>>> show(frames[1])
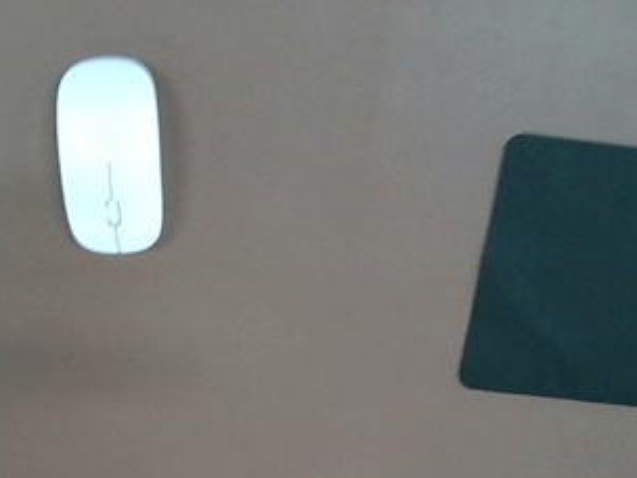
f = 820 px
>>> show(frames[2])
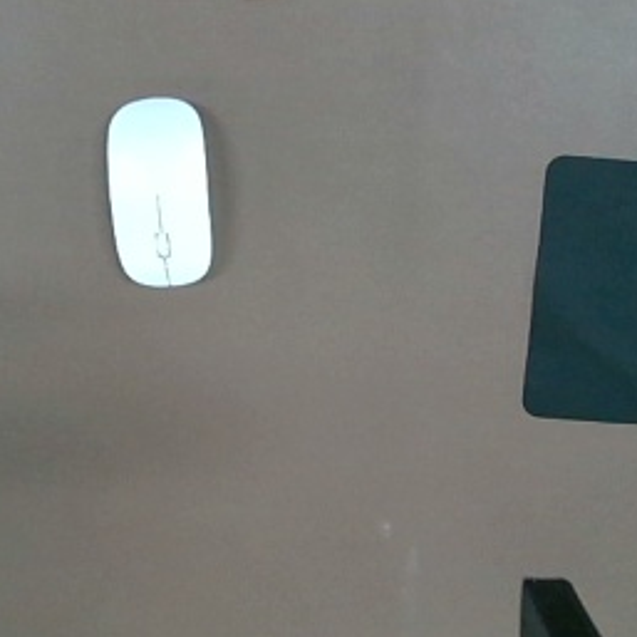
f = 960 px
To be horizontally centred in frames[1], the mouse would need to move right.
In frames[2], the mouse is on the left.
